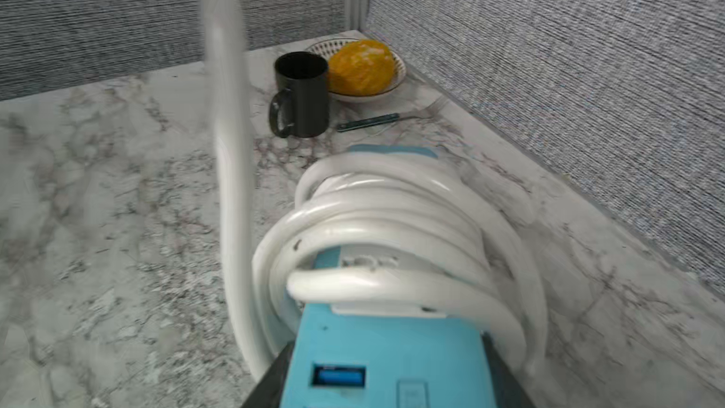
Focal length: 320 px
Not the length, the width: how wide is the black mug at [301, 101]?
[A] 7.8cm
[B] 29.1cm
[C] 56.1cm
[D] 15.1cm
A
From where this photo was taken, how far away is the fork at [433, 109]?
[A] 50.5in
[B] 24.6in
B
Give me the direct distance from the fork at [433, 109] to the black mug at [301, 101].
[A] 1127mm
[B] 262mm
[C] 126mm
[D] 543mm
B
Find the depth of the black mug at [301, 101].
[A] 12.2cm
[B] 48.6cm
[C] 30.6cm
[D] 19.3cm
B
